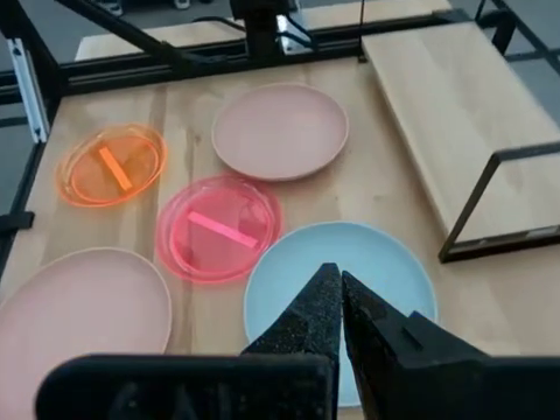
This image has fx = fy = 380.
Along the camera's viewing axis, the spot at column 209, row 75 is 65.4 centimeters out.
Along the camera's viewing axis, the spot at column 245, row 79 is 64.2 centimeters out.
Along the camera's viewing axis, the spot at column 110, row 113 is 61.9 centimeters out.
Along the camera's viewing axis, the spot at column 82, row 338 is 40.4 centimeters out.
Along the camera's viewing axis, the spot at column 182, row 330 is 40.3 centimeters out.
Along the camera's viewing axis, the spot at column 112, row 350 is 39.5 centimeters out.
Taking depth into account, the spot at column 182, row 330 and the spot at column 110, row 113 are 39.3 centimeters apart.
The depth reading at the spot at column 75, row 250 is 47.3 centimeters.
